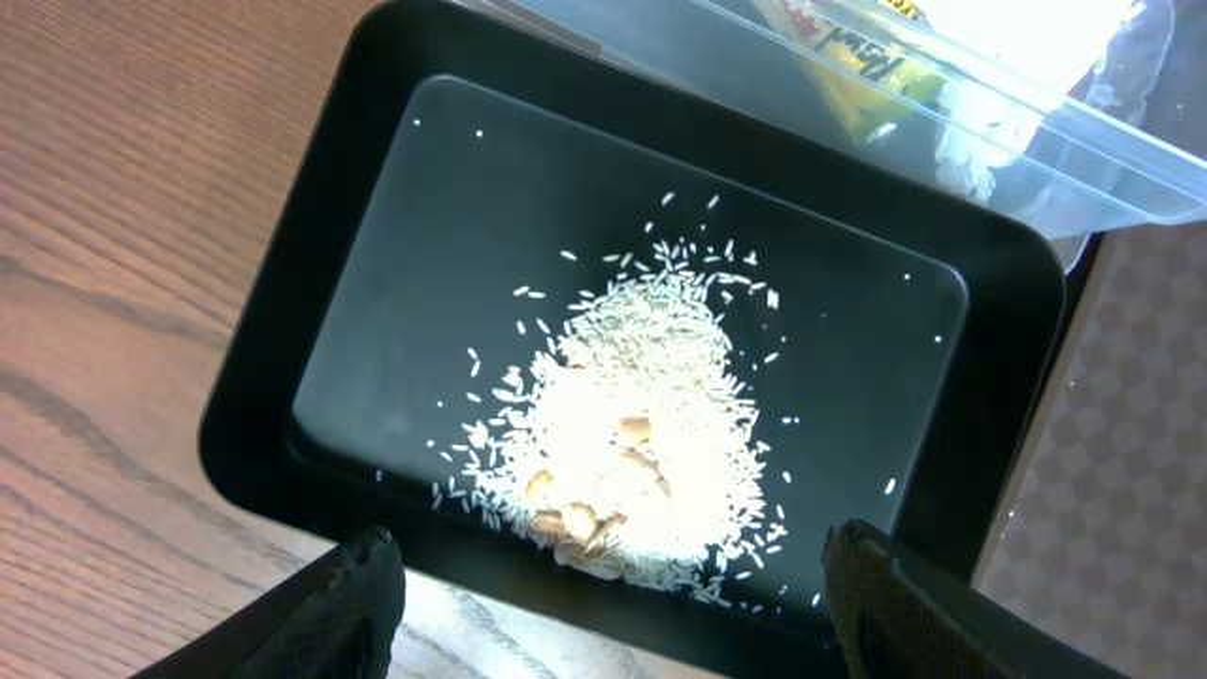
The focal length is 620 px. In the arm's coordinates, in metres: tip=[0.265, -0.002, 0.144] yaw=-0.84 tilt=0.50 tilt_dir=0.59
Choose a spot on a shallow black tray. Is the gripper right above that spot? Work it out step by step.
Shallow black tray: pixel (459, 206)
Going straight down, the gripper lands at: (576, 441)
Error right in the picture ≈ -0.048 m
Error up in the picture ≈ 0.093 m
Picture right, in the arm's axes = (cos(yaw), sin(yaw)) = (cos(-0.84), sin(-0.84)) = (0.667, -0.745)
Picture up, in the arm's axes = (-sin(yaw), cos(yaw)) = (0.745, 0.667)
Move = error right × picture right + error up × picture up = -0.048 × (0.667, -0.745) + 0.093 × (0.745, 0.667) = (0.037, 0.098) m
Goal = tip + move = (0.265, -0.002) + (0.037, 0.098) = (0.302, 0.096) m
Length of the move = √(0.037² + 0.098²) = 0.105 m
Lined up (within 0.02 m)? 0.105 ≥ 0.02, so no
